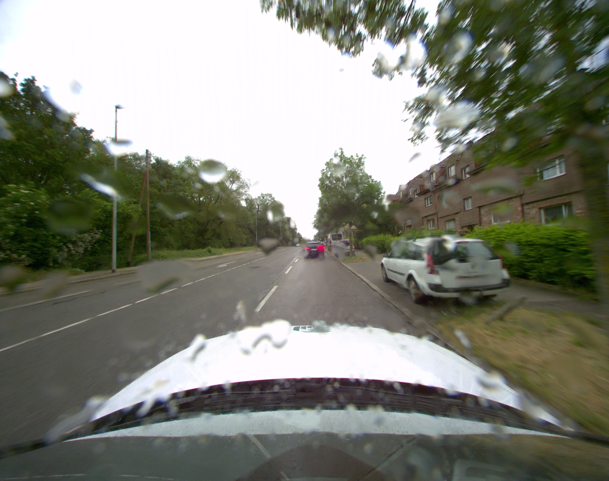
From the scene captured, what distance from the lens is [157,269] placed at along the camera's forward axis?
15.4 meters

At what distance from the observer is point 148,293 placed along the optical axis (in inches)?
276

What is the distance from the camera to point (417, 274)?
520cm

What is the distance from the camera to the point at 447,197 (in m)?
23.7

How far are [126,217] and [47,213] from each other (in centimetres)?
424

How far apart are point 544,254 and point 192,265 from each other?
19.0 meters

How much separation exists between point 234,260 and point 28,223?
11.7 metres

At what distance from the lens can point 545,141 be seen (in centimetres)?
276

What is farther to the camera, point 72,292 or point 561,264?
point 72,292

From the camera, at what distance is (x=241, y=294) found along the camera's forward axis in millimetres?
6586

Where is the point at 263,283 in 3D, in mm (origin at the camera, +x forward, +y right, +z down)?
(8302, -1657, 1610)

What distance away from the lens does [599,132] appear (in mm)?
2375

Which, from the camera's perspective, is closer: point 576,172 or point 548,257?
point 576,172

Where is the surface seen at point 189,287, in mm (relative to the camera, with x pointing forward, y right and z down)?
(7712, -4055, 1609)

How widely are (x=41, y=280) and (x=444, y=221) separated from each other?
99.7 ft

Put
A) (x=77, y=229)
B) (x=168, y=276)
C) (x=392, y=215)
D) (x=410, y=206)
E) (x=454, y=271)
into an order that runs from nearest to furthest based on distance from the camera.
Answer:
1. (x=454, y=271)
2. (x=168, y=276)
3. (x=77, y=229)
4. (x=392, y=215)
5. (x=410, y=206)

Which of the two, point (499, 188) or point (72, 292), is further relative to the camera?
point (499, 188)

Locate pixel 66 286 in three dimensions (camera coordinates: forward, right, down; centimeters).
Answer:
(968, -1029, 199)

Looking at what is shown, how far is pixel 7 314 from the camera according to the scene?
17.1 feet

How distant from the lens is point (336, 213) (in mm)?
17981

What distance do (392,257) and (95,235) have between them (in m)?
17.5

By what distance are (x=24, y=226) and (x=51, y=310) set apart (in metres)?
9.87

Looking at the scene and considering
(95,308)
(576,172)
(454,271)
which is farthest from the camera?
(95,308)
